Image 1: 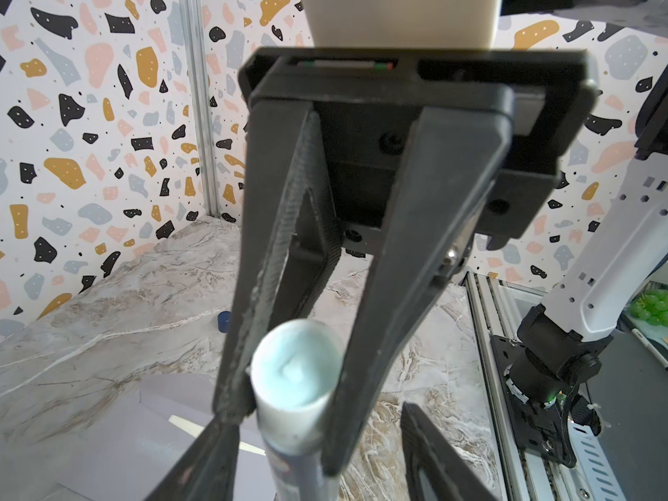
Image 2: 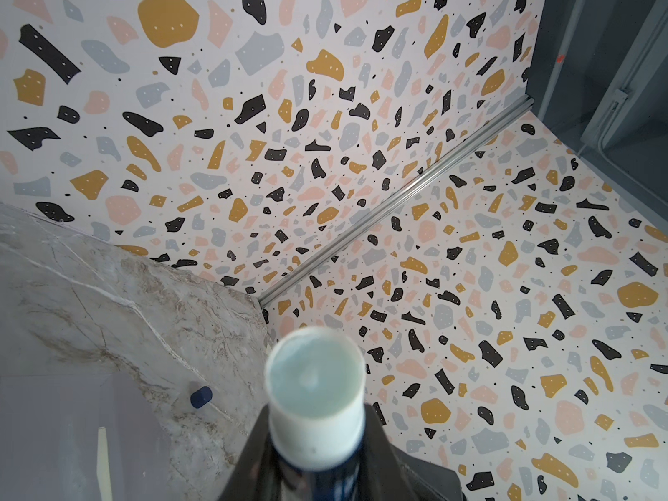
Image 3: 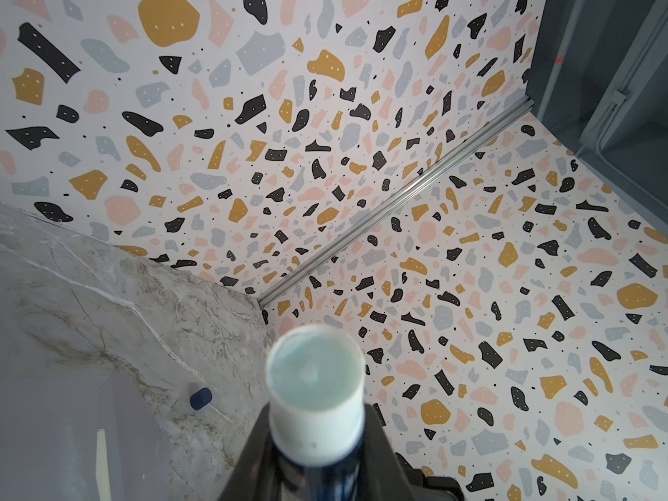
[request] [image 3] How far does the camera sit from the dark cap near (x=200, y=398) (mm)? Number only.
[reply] 442
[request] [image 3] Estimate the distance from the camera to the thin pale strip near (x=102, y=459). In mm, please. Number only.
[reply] 298
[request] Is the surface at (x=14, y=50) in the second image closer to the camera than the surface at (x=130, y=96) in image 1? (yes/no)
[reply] Yes
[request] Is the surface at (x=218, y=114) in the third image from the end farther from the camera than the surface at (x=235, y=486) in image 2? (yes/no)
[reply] Yes
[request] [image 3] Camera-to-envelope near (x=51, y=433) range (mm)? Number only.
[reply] 274
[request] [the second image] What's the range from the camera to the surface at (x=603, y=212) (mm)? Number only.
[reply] 703
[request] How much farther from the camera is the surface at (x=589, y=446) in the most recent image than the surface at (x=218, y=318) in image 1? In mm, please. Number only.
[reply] 115
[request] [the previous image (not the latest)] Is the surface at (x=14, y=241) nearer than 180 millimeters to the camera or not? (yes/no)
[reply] No
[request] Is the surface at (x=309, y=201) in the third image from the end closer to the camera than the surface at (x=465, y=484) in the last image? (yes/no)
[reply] Yes
